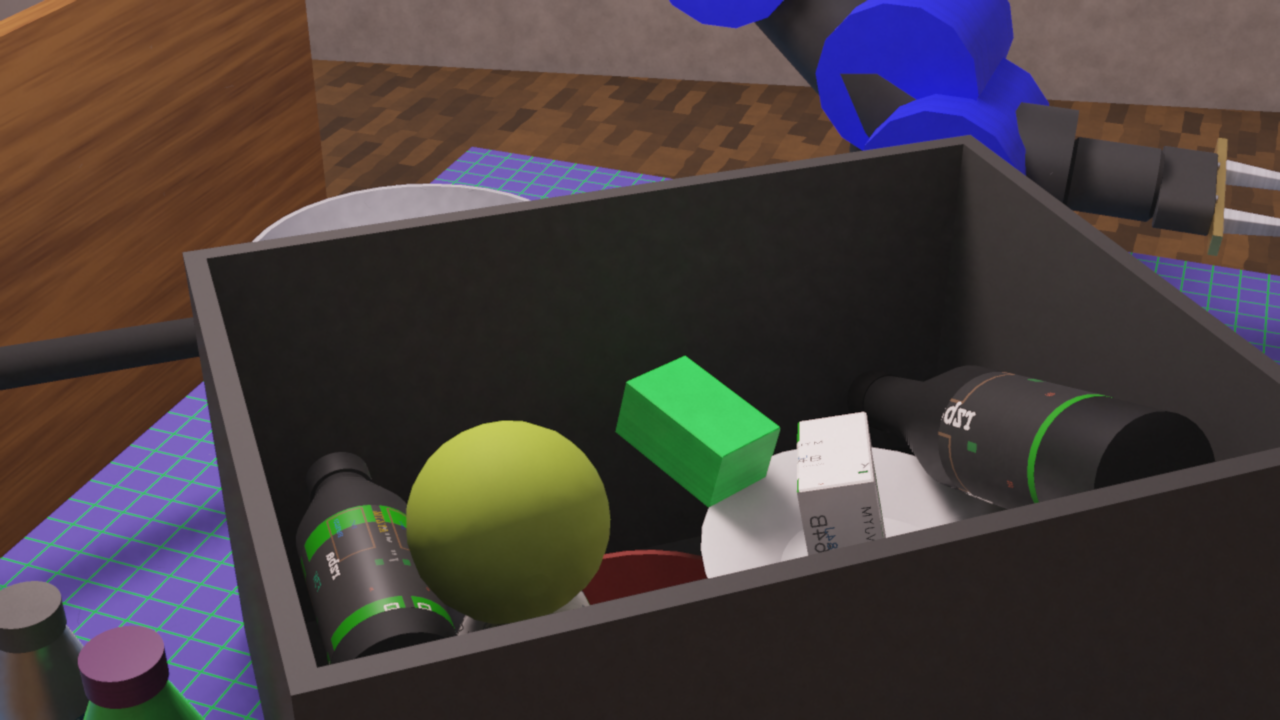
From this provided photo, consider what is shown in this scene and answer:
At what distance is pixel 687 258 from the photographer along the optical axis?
31.21 inches

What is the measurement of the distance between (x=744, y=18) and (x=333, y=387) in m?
0.392

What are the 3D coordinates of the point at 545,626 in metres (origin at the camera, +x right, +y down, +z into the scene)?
(-0.029, 0.083, 0.496)

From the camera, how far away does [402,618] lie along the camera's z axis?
2.092ft

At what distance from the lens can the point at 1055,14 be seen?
3547 mm

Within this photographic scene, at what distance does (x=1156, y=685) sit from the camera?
0.612m

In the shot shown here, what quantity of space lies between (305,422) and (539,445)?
0.646ft

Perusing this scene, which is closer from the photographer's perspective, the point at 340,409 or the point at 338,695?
the point at 338,695

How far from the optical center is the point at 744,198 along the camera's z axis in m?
0.787

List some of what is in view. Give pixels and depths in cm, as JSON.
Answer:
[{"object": "block", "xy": [697, 430], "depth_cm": 72.4}]

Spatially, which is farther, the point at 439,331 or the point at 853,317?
the point at 853,317

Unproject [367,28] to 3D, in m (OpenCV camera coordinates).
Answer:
(-0.651, -0.791, 3.791)

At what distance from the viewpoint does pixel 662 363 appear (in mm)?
820

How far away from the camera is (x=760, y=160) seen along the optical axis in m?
3.355

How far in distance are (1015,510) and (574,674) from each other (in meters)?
0.164

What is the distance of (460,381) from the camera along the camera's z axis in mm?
783

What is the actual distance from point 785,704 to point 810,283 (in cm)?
32.5

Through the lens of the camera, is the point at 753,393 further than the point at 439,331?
Yes
